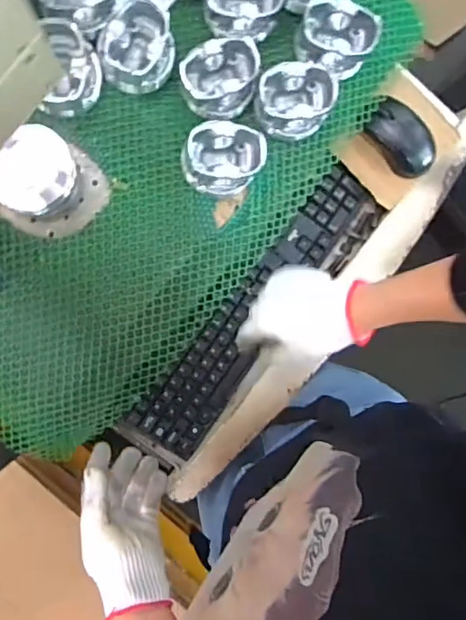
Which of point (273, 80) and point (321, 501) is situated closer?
point (321, 501)

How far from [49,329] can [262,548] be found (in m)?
0.39

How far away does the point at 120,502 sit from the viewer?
0.55 meters

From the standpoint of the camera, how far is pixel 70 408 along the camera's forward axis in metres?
0.61

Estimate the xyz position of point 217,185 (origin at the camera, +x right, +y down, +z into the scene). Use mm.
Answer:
(-17, -133, 589)

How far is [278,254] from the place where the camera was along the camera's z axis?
0.71 meters

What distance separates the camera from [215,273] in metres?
0.63

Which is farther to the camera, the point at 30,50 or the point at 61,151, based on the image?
the point at 61,151

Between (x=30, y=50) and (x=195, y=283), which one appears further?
(x=195, y=283)

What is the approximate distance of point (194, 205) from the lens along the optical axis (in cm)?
60.8

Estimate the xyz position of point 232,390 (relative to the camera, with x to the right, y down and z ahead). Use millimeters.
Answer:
(-1, 106, 713)

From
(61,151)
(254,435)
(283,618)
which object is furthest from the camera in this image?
(254,435)

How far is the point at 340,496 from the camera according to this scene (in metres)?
0.28

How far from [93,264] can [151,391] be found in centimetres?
18.6

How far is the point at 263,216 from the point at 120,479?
0.33 metres

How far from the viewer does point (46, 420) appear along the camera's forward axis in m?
0.61

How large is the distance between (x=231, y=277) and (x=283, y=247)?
0.341 ft

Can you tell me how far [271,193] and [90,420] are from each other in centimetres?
33.5

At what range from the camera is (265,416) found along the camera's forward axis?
0.70 meters

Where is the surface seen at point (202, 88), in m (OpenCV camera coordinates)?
(-0.034, -0.244, 0.607)

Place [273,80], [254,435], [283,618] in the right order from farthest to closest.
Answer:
[254,435] → [273,80] → [283,618]

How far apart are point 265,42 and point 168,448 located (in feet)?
1.66

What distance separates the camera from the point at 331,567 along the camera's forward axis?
0.822 feet
